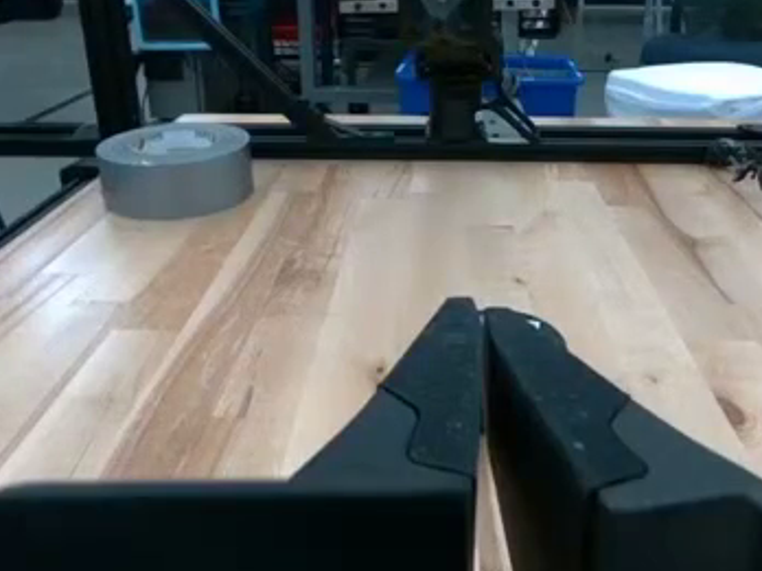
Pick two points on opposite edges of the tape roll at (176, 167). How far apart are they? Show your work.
True size ≈ 12.4 cm
Edges: (102, 179), (250, 163)
Size in pixels = √((250 − 102)² + (179 − 163)²) = 149 px
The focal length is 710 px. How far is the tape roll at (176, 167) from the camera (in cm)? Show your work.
Distance from the camera = focal length × true size / size in pixels = 710 × 12.4 / 149 = 59.1 cm
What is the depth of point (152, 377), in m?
0.394
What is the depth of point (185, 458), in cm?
33.5
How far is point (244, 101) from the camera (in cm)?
275.5
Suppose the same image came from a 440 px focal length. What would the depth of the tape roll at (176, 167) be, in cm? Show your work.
Distance from the camera = focal length × true size / size in pixels = 440 × 12.4 / 149 = 36.6 cm
